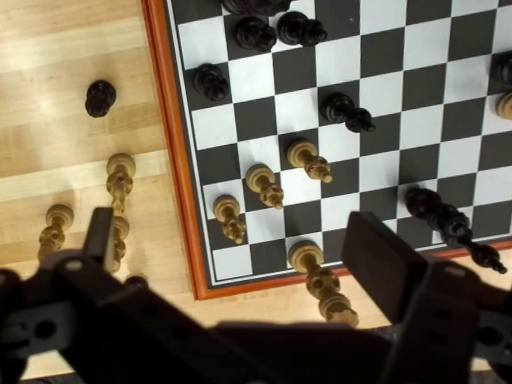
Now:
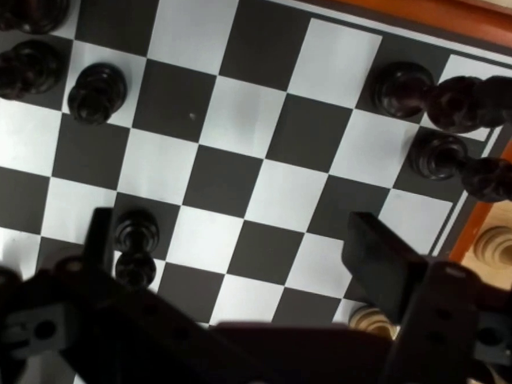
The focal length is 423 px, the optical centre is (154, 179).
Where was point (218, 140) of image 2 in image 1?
[372, 27]
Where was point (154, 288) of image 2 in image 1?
[357, 140]
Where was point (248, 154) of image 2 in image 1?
[393, 28]
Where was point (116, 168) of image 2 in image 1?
[313, 73]
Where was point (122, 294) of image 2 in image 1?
on the gripper
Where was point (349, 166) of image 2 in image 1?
[464, 6]
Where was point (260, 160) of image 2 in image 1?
[403, 28]
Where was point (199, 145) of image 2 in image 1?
[361, 36]
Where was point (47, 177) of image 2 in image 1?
[272, 96]
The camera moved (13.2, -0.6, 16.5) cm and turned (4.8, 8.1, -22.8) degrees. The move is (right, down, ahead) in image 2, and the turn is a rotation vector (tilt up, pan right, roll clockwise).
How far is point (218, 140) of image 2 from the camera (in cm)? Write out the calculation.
Match in image 1: (372, 27)
Lens distortion: small
Corrected for the turn = (372, 27) rotated by (-4.8, -8.1, 22.8) degrees = (330, 150)
Parallax in x = 330 - 218 = 112 px
Pixels from centre = 330 - 154 = 176 px
Depth = (focal length * move right - pixels from centre * move ahead) / parallax = (423 * 13.2 - 176 * 16.5) / 112 = (5583.6 - 2904) / 112 = 2679.6 / 112 = 23.9 cm
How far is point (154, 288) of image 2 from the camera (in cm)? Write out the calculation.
Match in image 1: (357, 140)
Lens distortion: small
Corrected for the turn = (357, 140) rotated by (-4.8, -8.1, 22.8) degrees = (282, 242)
Parallax in x = 282 - 154 = 128 px
Pixels from centre = 282 - 154 = 128 px
Depth = (focal length * move right - pixels from centre * move ahead) / parallax = (423 * 13.2 - 128 * 16.5) / 128 = (5583.6 - 2112) / 128 = 3471.6 / 128 = 27.1 cm
